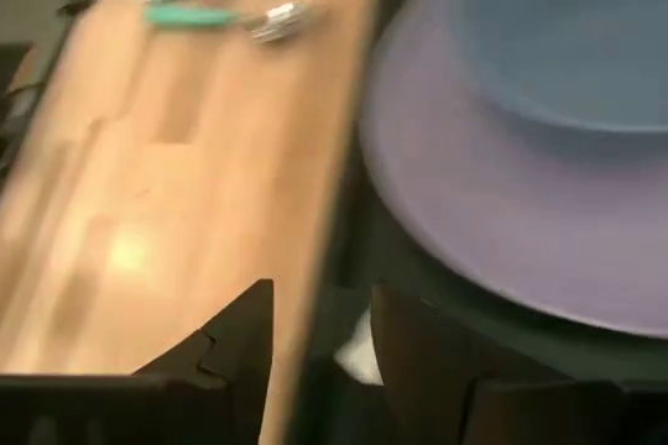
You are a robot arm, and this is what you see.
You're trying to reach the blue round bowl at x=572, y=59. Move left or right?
right
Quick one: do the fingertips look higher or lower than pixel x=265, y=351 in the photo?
higher
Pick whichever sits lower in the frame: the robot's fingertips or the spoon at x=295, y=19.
the robot's fingertips
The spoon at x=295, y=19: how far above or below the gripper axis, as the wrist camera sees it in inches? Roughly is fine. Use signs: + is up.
4
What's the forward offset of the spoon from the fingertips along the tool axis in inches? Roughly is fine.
12
